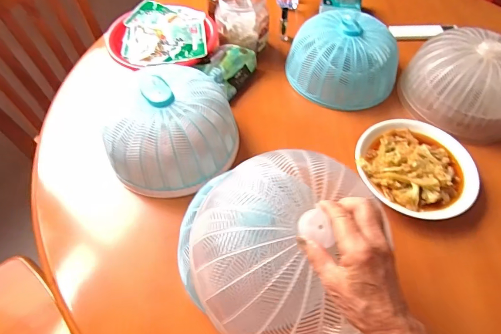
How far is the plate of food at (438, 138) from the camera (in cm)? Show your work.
Edge pixels: (356, 169), (478, 170)
Physical size ~ 21.7 cm
Size in pixels = sqrt((478 - 356)**2 + (170 - 169)**2) = 122 px
Focal length ~ 350 px
Depth = focal length * physical size / size in pixels = 350 * 21.7 / 122 = 62.3 cm
